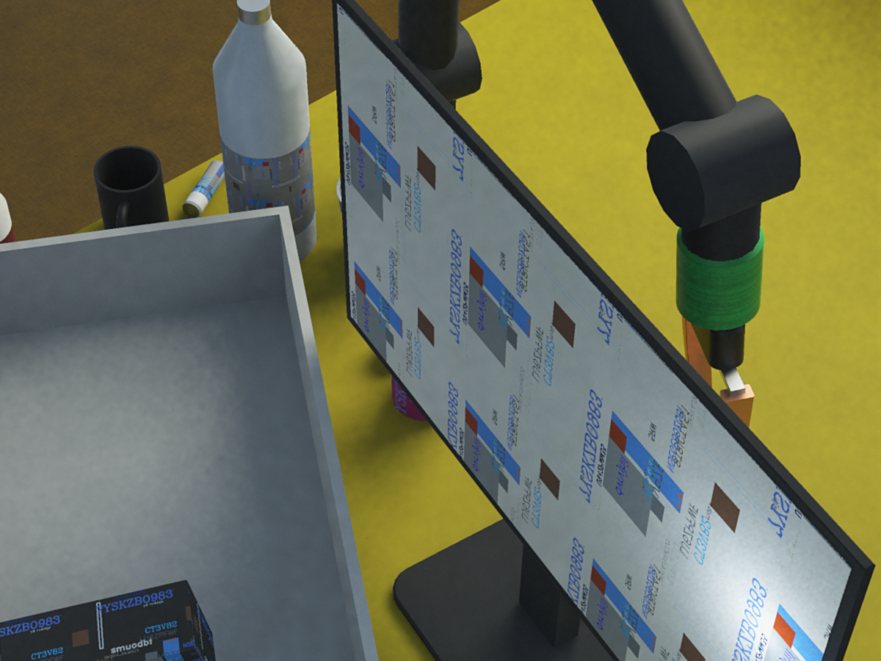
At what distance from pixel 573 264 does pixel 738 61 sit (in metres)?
0.95

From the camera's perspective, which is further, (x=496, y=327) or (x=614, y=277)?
(x=614, y=277)

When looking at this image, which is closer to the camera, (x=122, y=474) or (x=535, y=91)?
(x=122, y=474)

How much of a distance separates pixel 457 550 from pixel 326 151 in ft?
1.78

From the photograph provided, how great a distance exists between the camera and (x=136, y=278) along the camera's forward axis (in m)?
1.76

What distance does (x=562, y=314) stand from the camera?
48.57 inches

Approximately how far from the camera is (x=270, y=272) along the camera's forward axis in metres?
1.79

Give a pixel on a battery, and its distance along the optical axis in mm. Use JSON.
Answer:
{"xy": [204, 189], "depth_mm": 1895}

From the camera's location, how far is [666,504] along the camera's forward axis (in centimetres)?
121.3

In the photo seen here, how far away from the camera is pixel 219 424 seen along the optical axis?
1714 millimetres

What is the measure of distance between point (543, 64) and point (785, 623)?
1.05 metres

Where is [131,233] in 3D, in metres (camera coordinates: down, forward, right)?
(-0.093, 1.715, -0.294)

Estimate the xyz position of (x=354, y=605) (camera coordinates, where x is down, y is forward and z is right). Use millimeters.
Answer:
(221, 1449, -69)

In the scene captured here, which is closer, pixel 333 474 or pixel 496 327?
pixel 496 327

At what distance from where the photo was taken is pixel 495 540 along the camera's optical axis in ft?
5.32

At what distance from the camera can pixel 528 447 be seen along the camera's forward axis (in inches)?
54.55

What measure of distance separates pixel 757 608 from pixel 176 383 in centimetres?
75.7

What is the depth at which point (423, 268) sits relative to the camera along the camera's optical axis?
1.43 m
